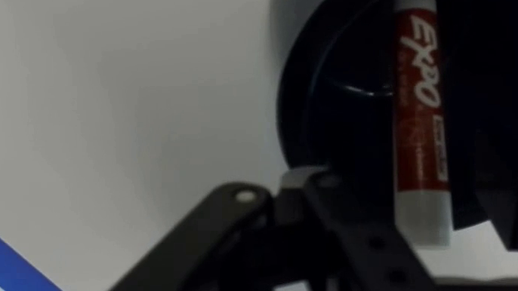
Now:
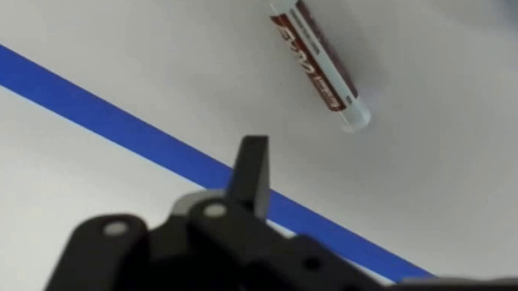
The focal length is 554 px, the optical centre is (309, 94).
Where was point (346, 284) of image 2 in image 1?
on the gripper
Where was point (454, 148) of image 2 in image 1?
hidden
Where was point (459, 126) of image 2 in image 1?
hidden
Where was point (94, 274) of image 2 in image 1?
on the gripper
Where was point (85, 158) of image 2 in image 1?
out of view
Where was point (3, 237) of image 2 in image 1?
out of view
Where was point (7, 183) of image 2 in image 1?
out of view
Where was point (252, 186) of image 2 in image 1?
on the gripper
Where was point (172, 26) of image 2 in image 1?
out of view
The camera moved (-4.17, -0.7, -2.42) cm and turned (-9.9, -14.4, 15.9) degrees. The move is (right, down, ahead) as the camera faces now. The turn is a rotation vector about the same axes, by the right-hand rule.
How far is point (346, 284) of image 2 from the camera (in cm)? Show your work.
In image 1: it moves with the camera, so can't triangulate
Depth ≈ 8.7 cm
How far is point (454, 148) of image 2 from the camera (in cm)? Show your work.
In image 1: hidden, so can't triangulate
Depth ≈ 32.9 cm
